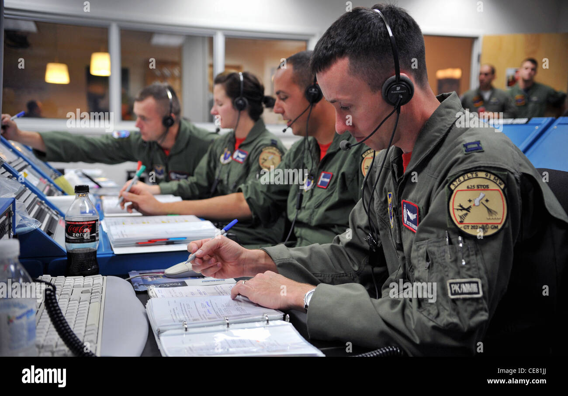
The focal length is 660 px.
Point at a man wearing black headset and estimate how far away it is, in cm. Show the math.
Position in the image: (415, 217)
Edge pixels: (330, 27), (477, 350)
Span in pixels = √((477 − 330)² + (350 − 27)²) = 355 px
Physical span ≈ 58.1 cm
Distance from the camera = focal length × physical span ÷ span in pixels = 660 × 58.1 ÷ 355 = 108.0 cm
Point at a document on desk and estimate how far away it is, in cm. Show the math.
Position in the image: (223, 327)
Edge pixels: (149, 318), (321, 352)
Span in pixels = √((321 − 149)² + (352 − 318)²) = 175 px
Physical span ≈ 27.1 cm
Distance from the camera = focal length × physical span ÷ span in pixels = 660 × 27.1 ÷ 175 = 102.2 cm
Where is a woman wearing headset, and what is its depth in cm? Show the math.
Position in the image: (227, 156)
Edge pixels: (181, 212), (260, 83)
Span in pixels = √((260 − 181)² + (212 − 83)²) = 151 px
Physical span ≈ 56.6 cm
Distance from the camera = focal length × physical span ÷ span in pixels = 660 × 56.6 ÷ 151 = 247.4 cm
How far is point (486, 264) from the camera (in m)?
0.98
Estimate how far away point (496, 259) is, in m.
0.98
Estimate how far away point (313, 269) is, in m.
1.31
